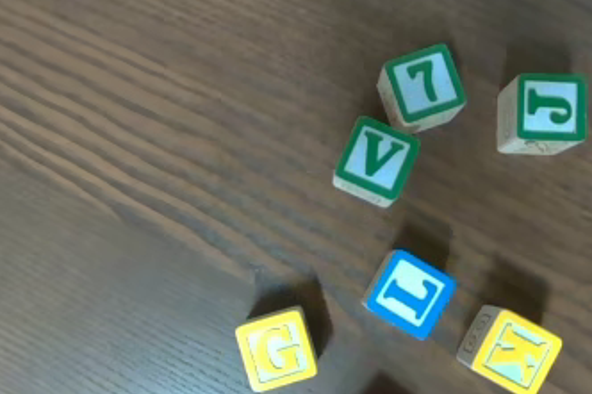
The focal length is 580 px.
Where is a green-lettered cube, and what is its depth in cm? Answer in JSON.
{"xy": [375, 164], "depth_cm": 25.7}
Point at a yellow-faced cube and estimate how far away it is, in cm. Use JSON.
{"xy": [275, 348], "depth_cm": 25.5}
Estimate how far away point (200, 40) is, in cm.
29.7
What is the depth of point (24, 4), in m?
0.305
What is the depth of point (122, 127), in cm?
29.7
